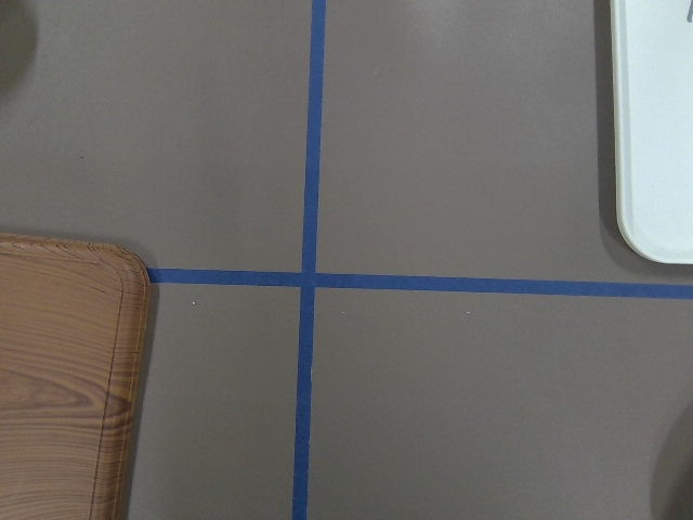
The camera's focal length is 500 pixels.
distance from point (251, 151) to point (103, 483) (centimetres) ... 24
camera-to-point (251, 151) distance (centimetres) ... 36
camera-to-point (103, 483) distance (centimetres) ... 33
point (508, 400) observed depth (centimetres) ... 35
